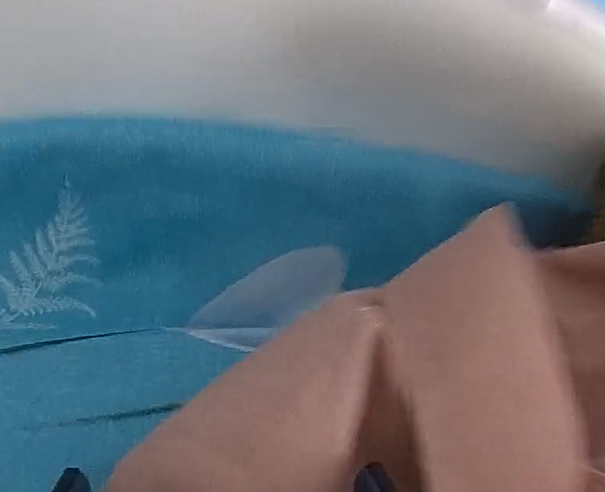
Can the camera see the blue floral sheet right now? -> Yes
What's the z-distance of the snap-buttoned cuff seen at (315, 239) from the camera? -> I don't see a snap-buttoned cuff.
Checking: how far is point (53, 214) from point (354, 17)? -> Around 160 millimetres, point to point.
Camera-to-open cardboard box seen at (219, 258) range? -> I'd need a view that shows the open cardboard box, and this one doesn't.
